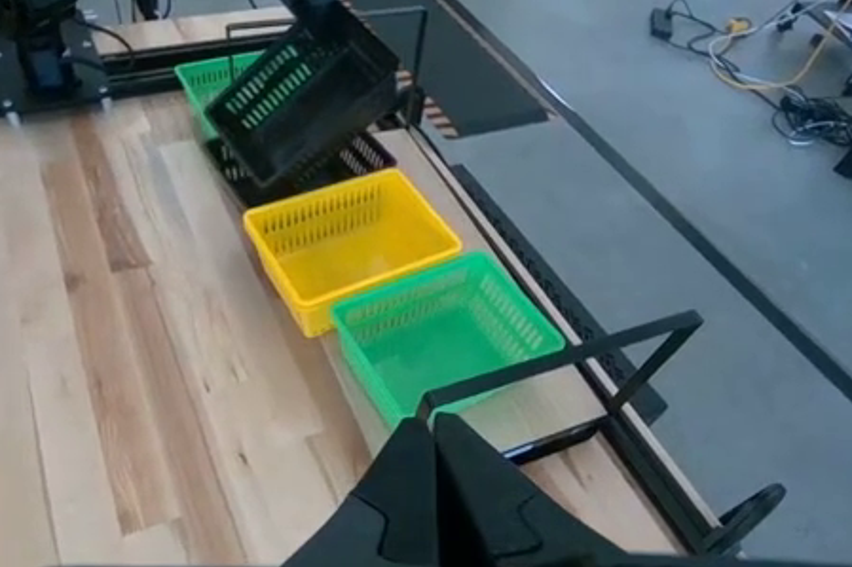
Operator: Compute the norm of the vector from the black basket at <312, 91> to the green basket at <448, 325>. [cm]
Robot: Taking depth into account, the black basket at <312, 91> and the green basket at <448, 325> are 26.3 cm apart.
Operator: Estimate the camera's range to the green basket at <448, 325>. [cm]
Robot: Looking through the camera, the green basket at <448, 325> is about 55.2 cm away.
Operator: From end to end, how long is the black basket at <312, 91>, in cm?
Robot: The physical length of the black basket at <312, 91> comes to roughly 17.7 cm.
